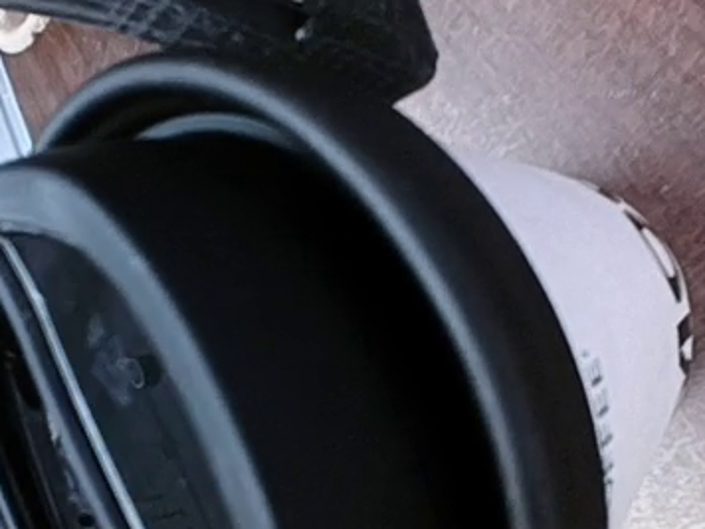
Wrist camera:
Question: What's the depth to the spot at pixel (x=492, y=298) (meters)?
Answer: 0.04

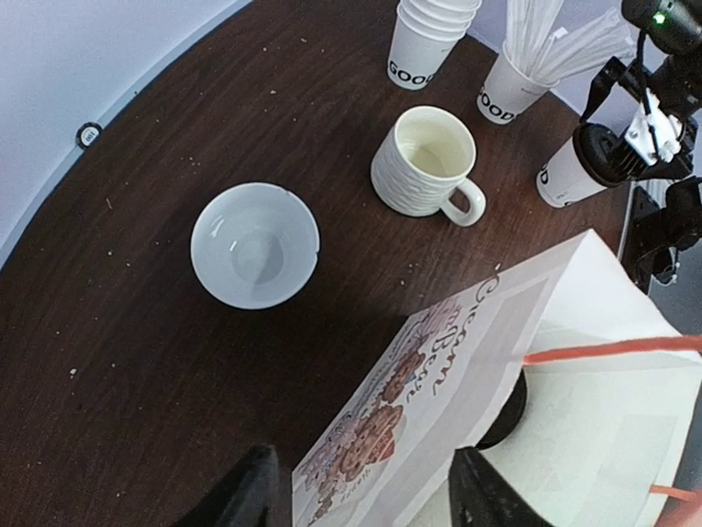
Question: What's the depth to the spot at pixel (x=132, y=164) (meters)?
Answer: 0.37

